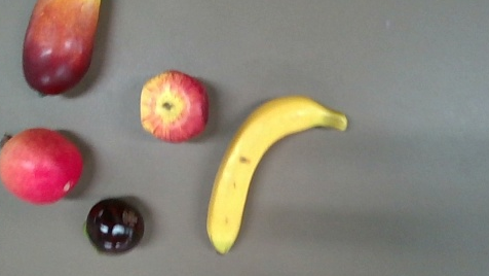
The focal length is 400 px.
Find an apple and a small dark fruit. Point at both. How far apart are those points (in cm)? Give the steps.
Apple: pixel (175, 97), depth ≈ 36.8 cm
Small dark fruit: pixel (115, 225), depth ≈ 40.1 cm
Offset in the image plane ≈ 13.8 cm
Depth offset = 40.1 − 36.8 = 3.3 cm
Distance = √(offset in the image plane² + depth offset²) = √(13.8² + 3.3²) = 14.2 cm
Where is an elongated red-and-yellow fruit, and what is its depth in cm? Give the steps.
Position in the image: (61, 35)
Edges: (27, 29), (93, 41)
Size in pixels = √((93 − 27)² + (41 − 29)²) = 67 px
True size ≈ 6.2 cm
Depth = focal length × true size / size in pixels = 400 × 6.2 / 67 = 37.0 cm
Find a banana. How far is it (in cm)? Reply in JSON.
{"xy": [284, 116], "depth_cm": 39.1}
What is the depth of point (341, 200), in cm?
43.0
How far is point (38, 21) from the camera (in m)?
0.378
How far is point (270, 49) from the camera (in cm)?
41.7
